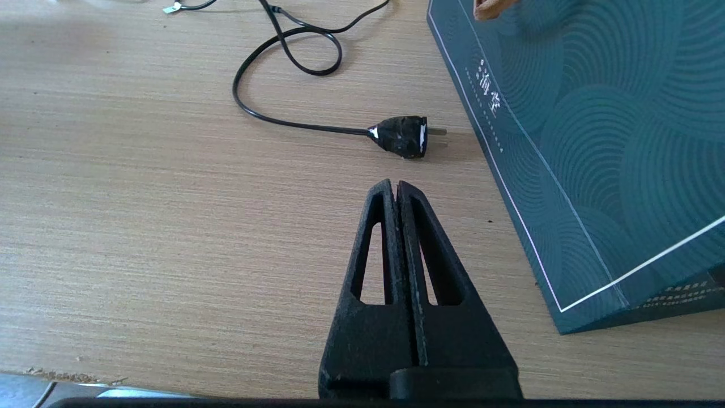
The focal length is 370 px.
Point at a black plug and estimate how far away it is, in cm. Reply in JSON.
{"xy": [399, 134], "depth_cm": 25.7}
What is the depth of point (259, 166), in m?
0.27
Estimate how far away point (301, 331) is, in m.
0.21
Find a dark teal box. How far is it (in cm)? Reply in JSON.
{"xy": [587, 75], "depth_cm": 15.9}
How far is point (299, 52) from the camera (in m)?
0.33
